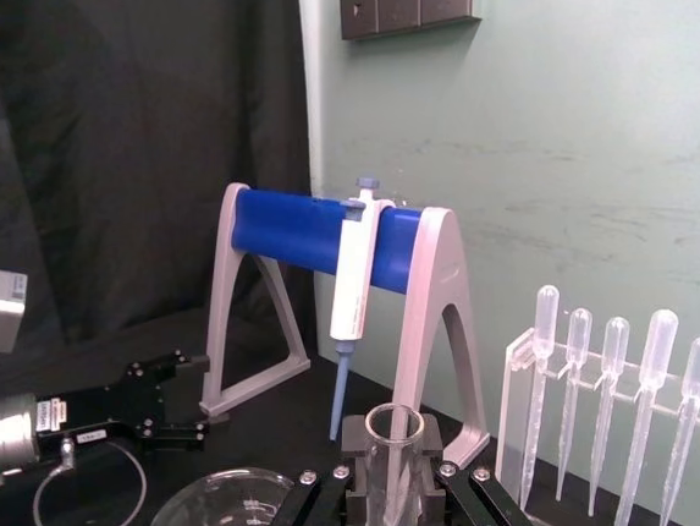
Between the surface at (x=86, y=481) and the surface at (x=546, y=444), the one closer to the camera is the surface at (x=86, y=481).
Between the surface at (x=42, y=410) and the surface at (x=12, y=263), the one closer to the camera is the surface at (x=42, y=410).
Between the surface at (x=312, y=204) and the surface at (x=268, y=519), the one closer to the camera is the surface at (x=268, y=519).
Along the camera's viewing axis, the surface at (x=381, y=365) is 1.074 meters out.
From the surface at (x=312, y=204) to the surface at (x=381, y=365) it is 0.671 meters.
